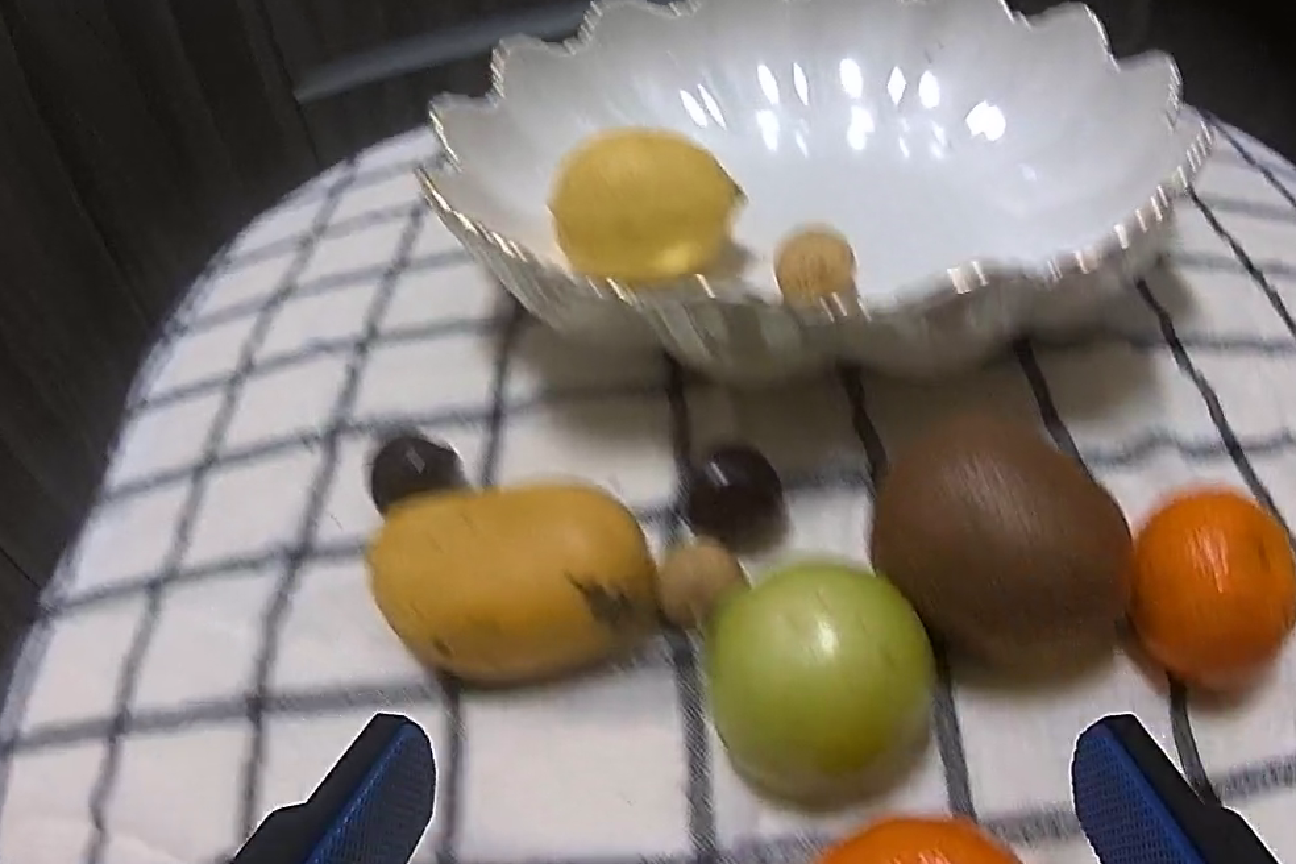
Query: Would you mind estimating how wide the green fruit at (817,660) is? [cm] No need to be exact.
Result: about 4 cm
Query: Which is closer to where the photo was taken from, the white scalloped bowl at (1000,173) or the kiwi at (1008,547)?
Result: the kiwi
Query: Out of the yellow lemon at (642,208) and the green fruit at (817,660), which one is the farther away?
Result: the yellow lemon
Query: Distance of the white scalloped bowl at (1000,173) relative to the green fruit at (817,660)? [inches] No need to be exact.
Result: about 10 in
